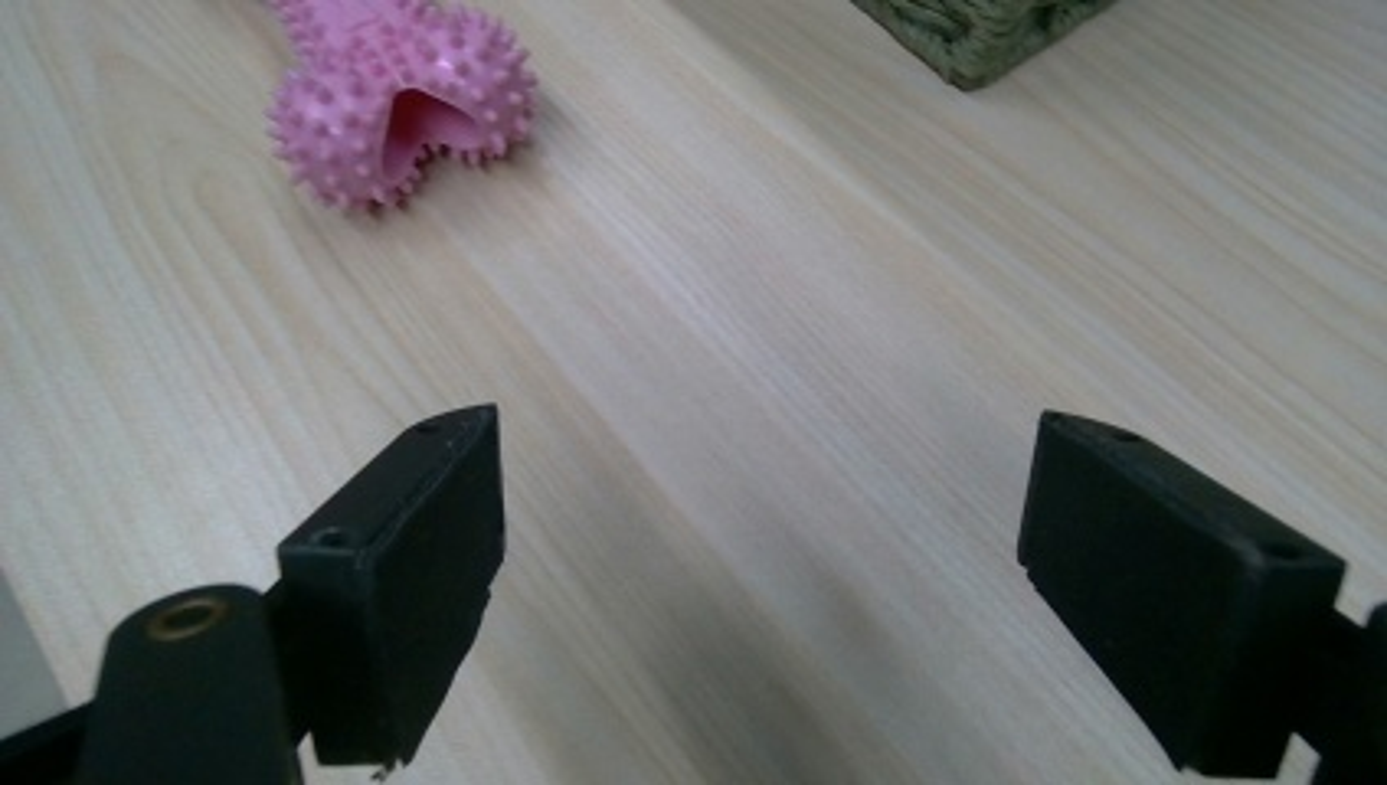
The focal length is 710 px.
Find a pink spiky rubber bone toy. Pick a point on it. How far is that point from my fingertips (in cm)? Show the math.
Where the fingertips would meet: at (748, 433), depth ~ 11.2 cm
Pink spiky rubber bone toy: at (407, 89), depth ~ 15.3 cm
Forward = object depth - fingertip depth = 15.3 - 11.2 = 4.1 cm
Right of the fingertips ~ -7.1 cm
Down from the fingertips ~ -7.2 cm
Distance = sqrt(forward**2 + right**2 + down**2) = sqrt(4.1**2 + (-7.1)**2 + (-7.2)**2) = 10.9 cm
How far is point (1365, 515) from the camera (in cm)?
14.6
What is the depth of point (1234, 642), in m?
0.064
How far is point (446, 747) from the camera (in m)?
0.126
